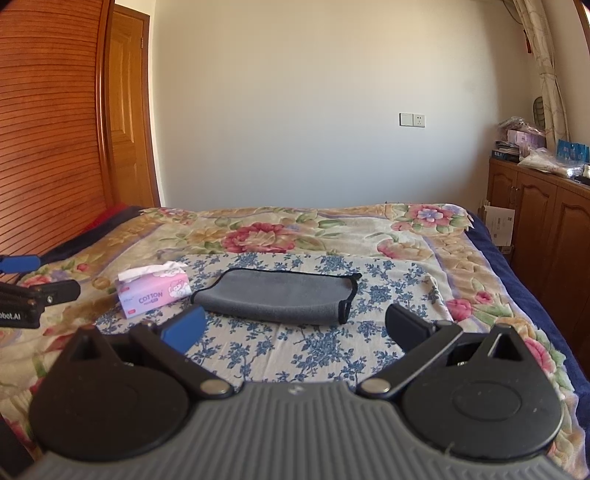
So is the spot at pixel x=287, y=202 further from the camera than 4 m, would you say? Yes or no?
No

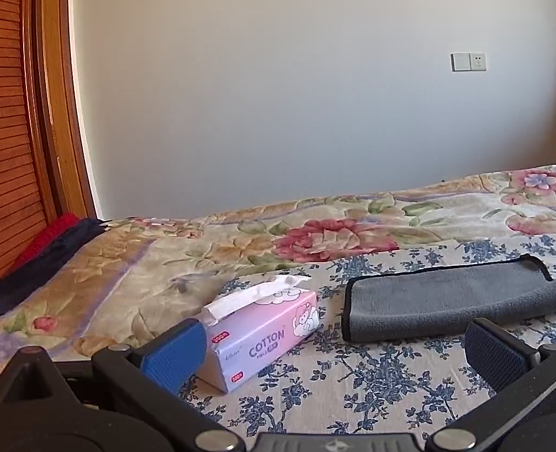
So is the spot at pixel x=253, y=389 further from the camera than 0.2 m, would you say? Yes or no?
Yes

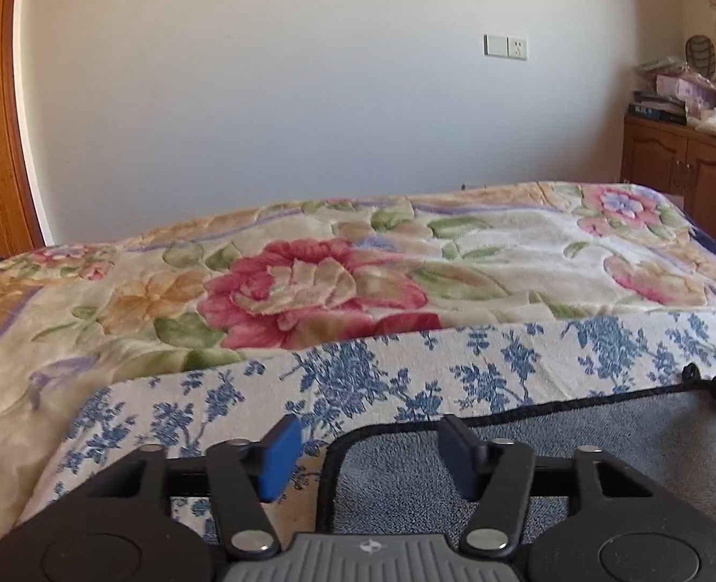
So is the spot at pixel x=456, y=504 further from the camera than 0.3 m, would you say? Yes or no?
No

